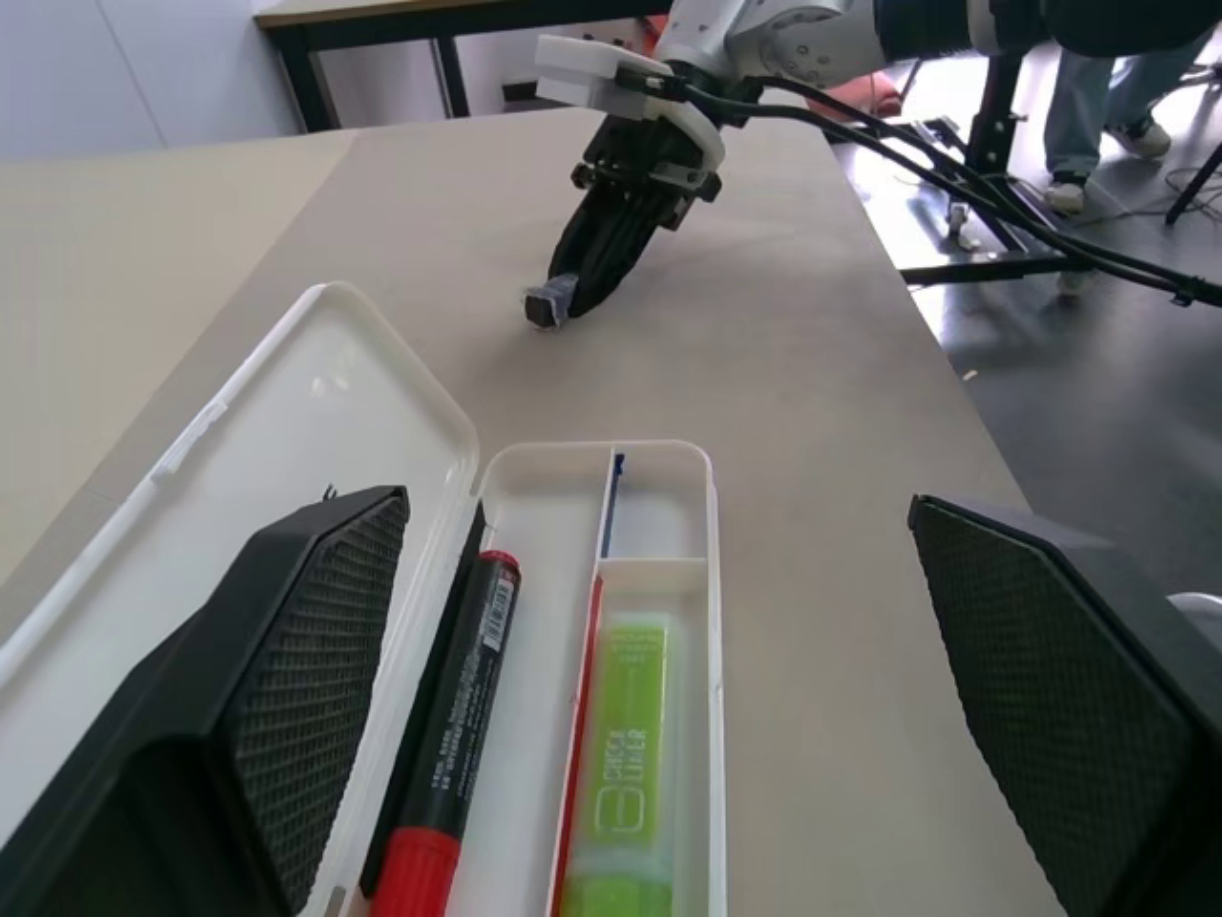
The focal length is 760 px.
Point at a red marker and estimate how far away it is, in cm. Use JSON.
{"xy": [422, 851], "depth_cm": 18.1}
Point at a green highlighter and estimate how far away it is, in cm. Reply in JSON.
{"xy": [621, 854], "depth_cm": 17.3}
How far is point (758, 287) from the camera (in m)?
0.40
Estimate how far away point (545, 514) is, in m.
0.28
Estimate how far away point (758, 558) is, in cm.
26.2
